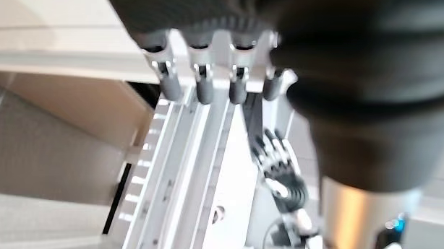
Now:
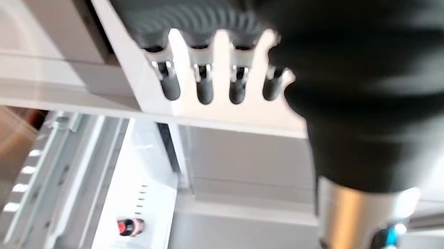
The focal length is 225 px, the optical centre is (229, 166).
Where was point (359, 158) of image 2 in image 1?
on the gripper
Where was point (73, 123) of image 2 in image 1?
[187, 97]
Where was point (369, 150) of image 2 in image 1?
on the gripper
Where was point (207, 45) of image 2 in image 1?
on the gripper
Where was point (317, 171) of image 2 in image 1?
on the gripper
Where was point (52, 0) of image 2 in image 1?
out of view
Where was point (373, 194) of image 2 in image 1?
on the gripper
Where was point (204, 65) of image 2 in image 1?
on the gripper
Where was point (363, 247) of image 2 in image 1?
on the gripper
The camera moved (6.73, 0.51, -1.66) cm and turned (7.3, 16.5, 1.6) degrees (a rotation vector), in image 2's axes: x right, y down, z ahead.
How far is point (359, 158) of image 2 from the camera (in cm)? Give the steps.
In image 1: it moves with the camera, so can't triangulate
Depth by eye ≈ 6.4 cm
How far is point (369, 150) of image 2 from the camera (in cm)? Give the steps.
In image 1: it moves with the camera, so can't triangulate
Depth by eye ≈ 6.1 cm
